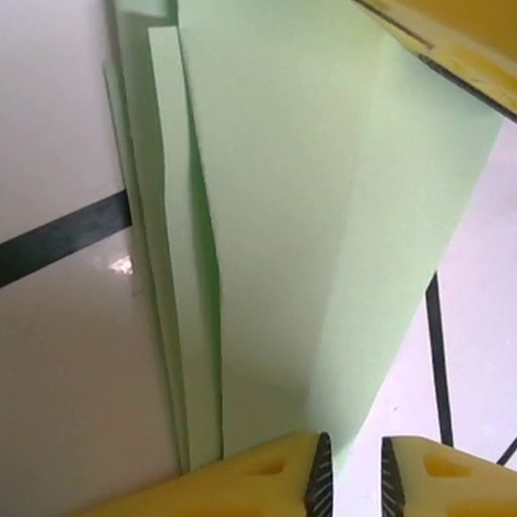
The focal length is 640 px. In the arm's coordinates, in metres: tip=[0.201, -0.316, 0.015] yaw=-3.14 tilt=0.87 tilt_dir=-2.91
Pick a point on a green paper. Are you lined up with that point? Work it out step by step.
Green paper: pixel (343, 156)
Where the gripper would land if lowered vertically: (318, 443)
Gap right in the picture ≈ 0.005 m
Gap up in the picture ≈ 0.044 m
Picture right, in the arm's axes = (cos(yaw), sin(yaw)) = (cos(-3.14), sin(-3.14)) = (-1.000, -0.002)
Picture up, in the arm's axes = (-sin(yaw), cos(yaw)) = (0.002, -1.000)
Move = gap right × picture right + gap up × picture up = 0.005 × (-1.000, -0.002) + 0.044 × (0.002, -1.000) = (-0.005, -0.044) m
New position = tip + move = (0.201, -0.316) + (-0.005, -0.044) = (0.196, -0.360) m
Distance to move = √((-0.005)² + (-0.044)²) = 0.044 m
Lined up (within 0.02 m)? 0.044 ≥ 0.02, so no
